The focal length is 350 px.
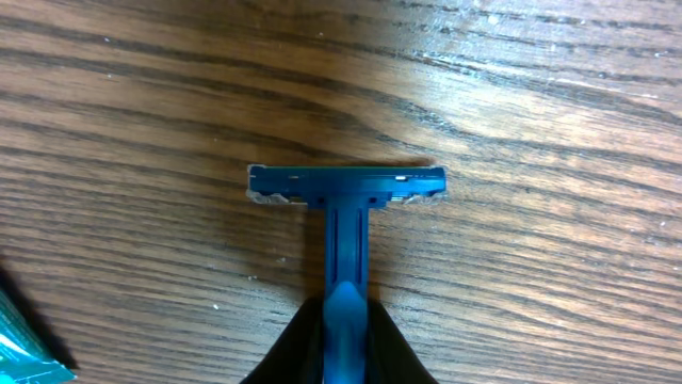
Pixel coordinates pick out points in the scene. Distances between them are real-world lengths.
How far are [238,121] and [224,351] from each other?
0.068 metres

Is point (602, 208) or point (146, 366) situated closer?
point (602, 208)

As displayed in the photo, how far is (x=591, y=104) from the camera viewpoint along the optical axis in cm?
7.4

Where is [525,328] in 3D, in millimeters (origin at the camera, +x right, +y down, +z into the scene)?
(51, 38, 96)

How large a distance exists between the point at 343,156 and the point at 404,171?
0.014m

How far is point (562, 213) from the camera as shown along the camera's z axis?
0.084 metres

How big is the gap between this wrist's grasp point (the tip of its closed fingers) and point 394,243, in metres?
0.027

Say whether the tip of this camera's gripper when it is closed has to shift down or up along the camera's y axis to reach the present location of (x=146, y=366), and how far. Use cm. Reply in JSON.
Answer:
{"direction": "down", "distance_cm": 1.9}

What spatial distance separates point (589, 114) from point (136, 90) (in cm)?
9.9

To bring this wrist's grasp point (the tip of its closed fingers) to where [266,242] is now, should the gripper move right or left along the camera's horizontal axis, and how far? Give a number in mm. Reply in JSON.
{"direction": "left", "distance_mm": 18}

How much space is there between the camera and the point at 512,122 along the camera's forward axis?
0.076 m

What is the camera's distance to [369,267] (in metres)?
0.090

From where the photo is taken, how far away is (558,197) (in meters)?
0.082

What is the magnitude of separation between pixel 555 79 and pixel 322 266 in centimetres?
6.8

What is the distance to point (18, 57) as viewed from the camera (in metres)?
0.073

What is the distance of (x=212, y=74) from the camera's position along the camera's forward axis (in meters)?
0.074

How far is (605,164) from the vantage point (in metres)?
0.079

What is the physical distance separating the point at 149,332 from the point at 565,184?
0.117 m

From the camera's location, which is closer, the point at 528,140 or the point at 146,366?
the point at 528,140

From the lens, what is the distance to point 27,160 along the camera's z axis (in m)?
0.081

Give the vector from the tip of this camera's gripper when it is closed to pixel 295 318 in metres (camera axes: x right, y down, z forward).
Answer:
(-0.010, -0.005, -0.016)

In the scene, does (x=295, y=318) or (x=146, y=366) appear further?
(x=146, y=366)

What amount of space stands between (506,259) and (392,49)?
59 mm

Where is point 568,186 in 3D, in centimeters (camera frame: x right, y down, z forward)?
(5.3, -0.2, 8.1)

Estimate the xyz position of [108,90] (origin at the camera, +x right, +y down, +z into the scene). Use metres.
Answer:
(-0.051, -0.023, 0.075)
